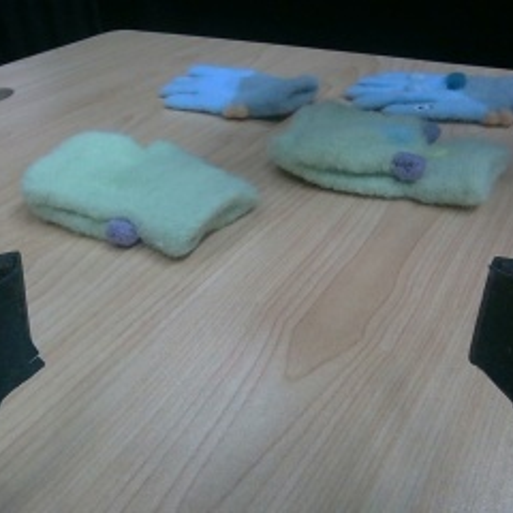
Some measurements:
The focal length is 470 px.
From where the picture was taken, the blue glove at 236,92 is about 35 centimetres away.
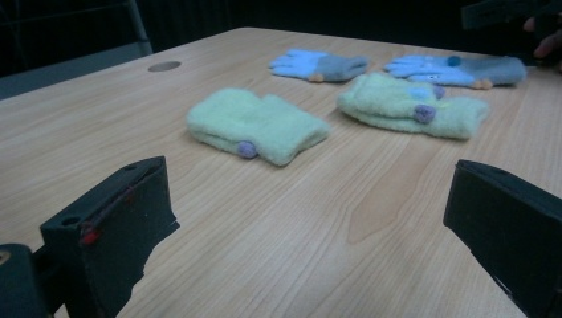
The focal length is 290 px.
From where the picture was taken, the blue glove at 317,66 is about 35 centimetres away.
